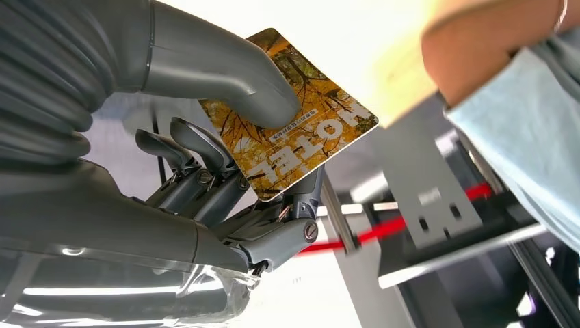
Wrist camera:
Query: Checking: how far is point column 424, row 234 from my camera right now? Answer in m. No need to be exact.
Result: around 0.89 m
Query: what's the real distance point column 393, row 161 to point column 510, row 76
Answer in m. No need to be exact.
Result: around 0.68 m
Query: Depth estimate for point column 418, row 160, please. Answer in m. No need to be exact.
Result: around 0.97 m
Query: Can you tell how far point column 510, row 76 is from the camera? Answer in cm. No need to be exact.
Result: around 34 cm
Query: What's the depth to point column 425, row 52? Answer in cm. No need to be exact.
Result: around 41 cm
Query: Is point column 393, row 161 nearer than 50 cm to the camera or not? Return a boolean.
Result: false
